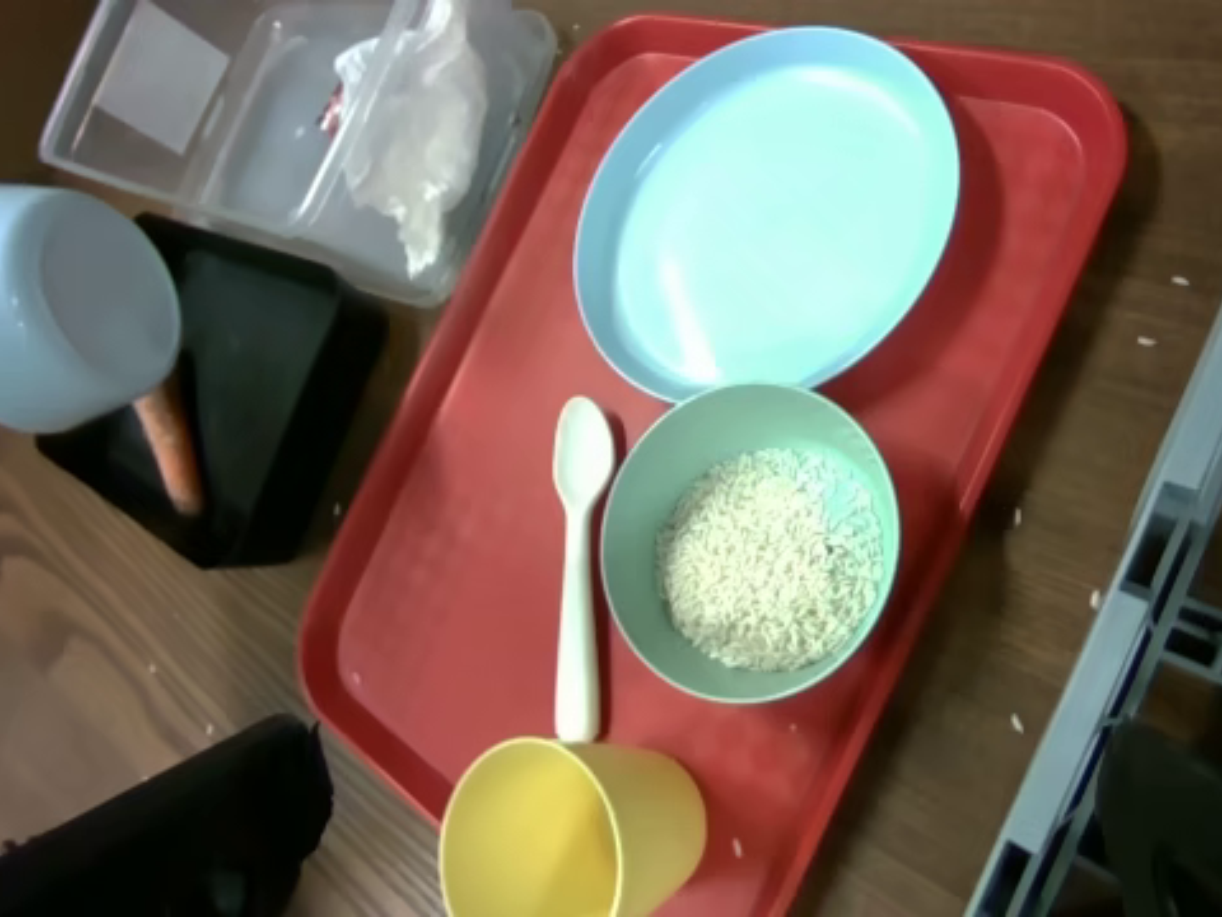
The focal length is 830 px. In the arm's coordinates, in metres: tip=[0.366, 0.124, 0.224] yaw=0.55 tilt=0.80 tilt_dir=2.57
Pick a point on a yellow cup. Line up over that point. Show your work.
Yellow cup: pixel (571, 839)
Going straight down, the gripper lands at: (974, 710)
Gap right in the image: about -0.154 m
Gap up in the image: about -0.051 m
Image right, in the arm's axes = (cos(yaw), sin(yaw)) = (cos(0.55), sin(0.55)) = (0.853, 0.523)
Image up, in the arm's axes = (-sin(yaw), cos(yaw)) = (-0.523, 0.853)
Move = gap right * image right + gap up * image up = -0.154 * (0.853, 0.523) + (-0.051) * (-0.523, 0.853) = (-0.105, -0.124) m
Target = tip + move = (0.366, 0.124) + (-0.105, -0.124) = (0.261, 0.000) m
Distance to move = sqrt((-0.105)^2 + (-0.124)^2) = 0.162 m
Lined up to begin with (within 0.02 m)? 0.162 >= 0.02, so no
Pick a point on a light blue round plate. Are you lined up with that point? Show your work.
Light blue round plate: pixel (775, 187)
Going straight down, the gripper lands at: (974, 710)
Gap right in the image: about -0.070 m
Gap up in the image: about 0.233 m
Image right, in the arm's axes = (cos(yaw), sin(yaw)) = (cos(0.55), sin(0.55)) = (0.853, 0.523)
Image up, in the arm's axes = (-sin(yaw), cos(yaw)) = (-0.523, 0.853)
Move = gap right * image right + gap up * image up = -0.070 * (0.853, 0.523) + 0.233 * (-0.523, 0.853) = (-0.182, 0.162) m
Target = tip + move = (0.366, 0.124) + (-0.182, 0.162) = (0.184, 0.286) m
Distance to move = sqrt((-0.182)^2 + 0.162^2) = 0.244 m
Lined up (within 0.02 m)? 0.244 >= 0.02, so no
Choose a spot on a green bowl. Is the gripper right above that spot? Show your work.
Green bowl: pixel (729, 421)
Going straight down, the gripper lands at: (974, 710)
Gap right in the image: about -0.083 m
Gap up in the image: about 0.112 m
Image right, in the arm's axes = (cos(yaw), sin(yaw)) = (cos(0.55), sin(0.55)) = (0.853, 0.523)
Image up, in the arm's axes = (-sin(yaw), cos(yaw)) = (-0.523, 0.853)
Move = gap right * image right + gap up * image up = -0.083 * (0.853, 0.523) + 0.112 * (-0.523, 0.853) = (-0.129, 0.052) m
Target = tip + move = (0.366, 0.124) + (-0.129, 0.052) = (0.237, 0.176) m
Distance to move = sqrt((-0.129)^2 + 0.052^2) = 0.139 m
Lined up (within 0.02 m)? 0.139 >= 0.02, so no
